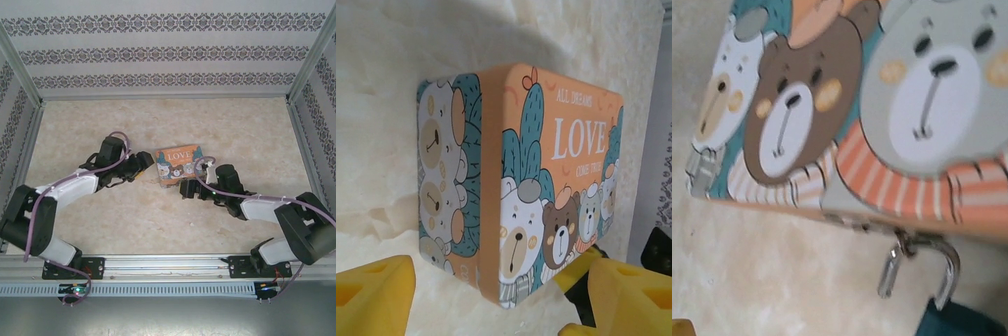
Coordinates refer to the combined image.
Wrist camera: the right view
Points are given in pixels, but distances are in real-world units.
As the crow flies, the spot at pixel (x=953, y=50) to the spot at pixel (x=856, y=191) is 0.033 meters.
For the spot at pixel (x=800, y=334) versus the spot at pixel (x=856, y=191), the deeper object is the spot at pixel (x=800, y=334).
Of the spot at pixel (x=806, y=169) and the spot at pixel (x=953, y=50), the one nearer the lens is the spot at pixel (x=953, y=50).
